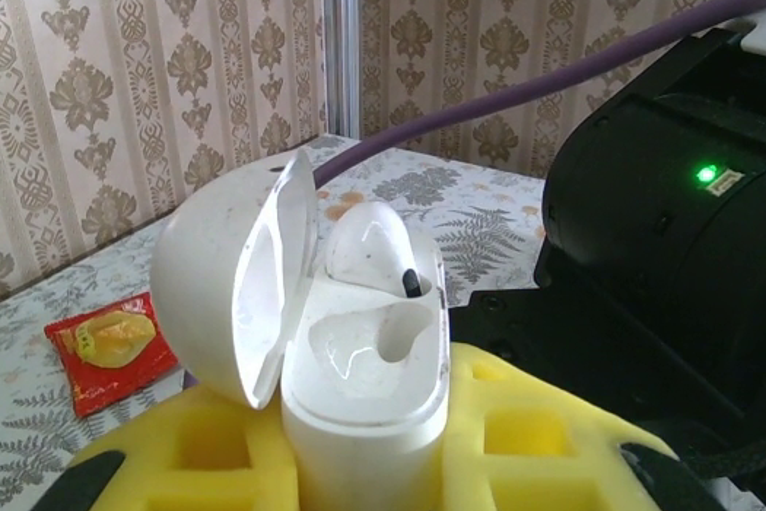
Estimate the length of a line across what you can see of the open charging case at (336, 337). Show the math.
Real span ~ 4.5 cm
Endpoints: (208, 183), (436, 457)
Span in pixels = sqrt((436 - 208)**2 + (457 - 183)**2) = 356 px
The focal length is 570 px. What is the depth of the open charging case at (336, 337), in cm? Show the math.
Depth = focal length * real span / span in pixels = 570 * 4.5 / 356 = 7.2 cm
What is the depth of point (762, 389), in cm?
11.2
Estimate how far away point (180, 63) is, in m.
0.659
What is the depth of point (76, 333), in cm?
44.4
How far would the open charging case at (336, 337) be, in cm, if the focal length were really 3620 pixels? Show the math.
Depth = focal length * real span / span in pixels = 3620 * 4.5 / 356 = 45.8 cm
